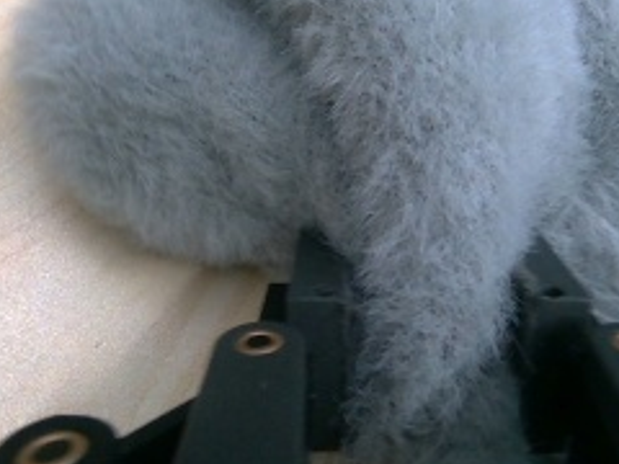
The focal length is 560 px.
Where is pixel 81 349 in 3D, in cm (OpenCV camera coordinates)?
(-4.0, 2.1, 10.5)

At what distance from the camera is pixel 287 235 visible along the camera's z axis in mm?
92

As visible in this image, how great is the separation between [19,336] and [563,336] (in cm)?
9.0

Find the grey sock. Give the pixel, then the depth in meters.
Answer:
(437,104), 0.079 meters

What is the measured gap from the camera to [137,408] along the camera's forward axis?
0.103 meters

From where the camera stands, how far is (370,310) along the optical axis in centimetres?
8.1

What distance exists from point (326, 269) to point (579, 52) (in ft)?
0.210

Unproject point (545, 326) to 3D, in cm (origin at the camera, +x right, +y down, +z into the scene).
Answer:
(3.3, 1.3, 7.5)

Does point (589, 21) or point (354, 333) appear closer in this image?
point (354, 333)

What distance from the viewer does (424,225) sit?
0.079 metres

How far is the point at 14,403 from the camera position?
99mm

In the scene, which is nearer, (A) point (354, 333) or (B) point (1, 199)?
(A) point (354, 333)

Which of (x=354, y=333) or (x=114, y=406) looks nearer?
(x=354, y=333)

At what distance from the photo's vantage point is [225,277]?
95mm

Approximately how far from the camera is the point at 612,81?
0.104 m

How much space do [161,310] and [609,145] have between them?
3.62 inches

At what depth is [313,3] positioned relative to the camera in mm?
81

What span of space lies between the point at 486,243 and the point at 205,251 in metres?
0.045
